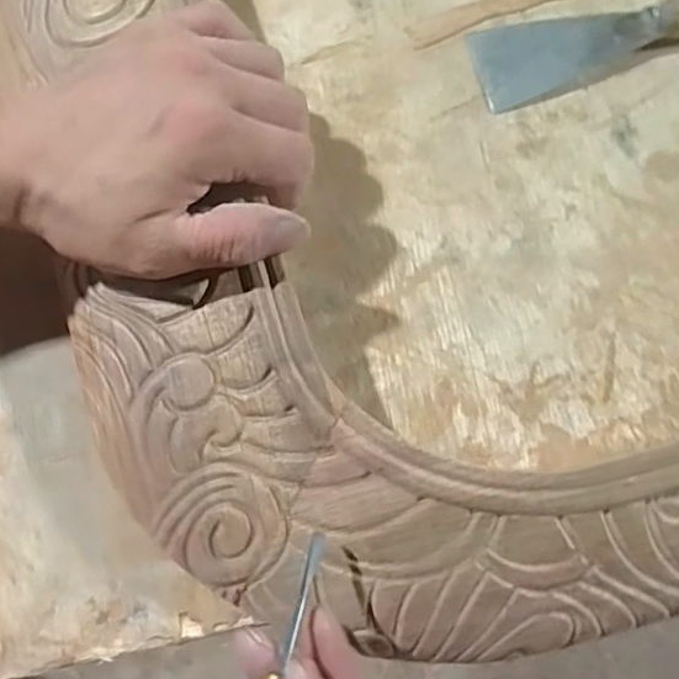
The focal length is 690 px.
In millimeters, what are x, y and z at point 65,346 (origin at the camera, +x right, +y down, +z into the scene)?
(-128, 4, 307)

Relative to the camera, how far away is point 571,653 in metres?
1.12

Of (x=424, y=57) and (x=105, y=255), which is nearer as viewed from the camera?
(x=105, y=255)

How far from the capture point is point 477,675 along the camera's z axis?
109.1 cm

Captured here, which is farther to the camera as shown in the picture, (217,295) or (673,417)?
(673,417)

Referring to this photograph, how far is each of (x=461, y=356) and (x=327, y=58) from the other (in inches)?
6.63

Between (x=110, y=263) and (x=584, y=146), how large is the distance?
0.24 m

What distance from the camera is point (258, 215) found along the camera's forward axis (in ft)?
0.88

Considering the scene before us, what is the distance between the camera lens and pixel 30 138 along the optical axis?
25.3 centimetres

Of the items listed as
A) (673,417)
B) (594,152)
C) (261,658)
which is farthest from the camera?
(594,152)

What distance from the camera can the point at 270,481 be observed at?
26.4 cm

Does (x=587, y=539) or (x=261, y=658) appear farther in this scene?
(x=587, y=539)

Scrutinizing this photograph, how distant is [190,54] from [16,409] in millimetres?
169

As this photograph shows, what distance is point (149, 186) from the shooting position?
9.91 inches

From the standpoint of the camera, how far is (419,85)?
0.37 meters

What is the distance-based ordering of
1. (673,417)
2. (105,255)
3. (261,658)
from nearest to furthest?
(261,658) < (105,255) < (673,417)

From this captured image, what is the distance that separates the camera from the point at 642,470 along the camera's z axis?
277 mm

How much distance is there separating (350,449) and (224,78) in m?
0.15

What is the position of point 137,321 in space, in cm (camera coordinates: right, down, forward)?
(-8.6, -0.7, 28.3)

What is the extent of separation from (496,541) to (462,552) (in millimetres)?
13

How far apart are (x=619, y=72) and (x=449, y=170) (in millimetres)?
103

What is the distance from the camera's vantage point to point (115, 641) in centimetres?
27.3

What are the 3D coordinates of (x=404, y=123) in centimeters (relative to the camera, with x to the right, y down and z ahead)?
(3.0, -10.6, 36.0)
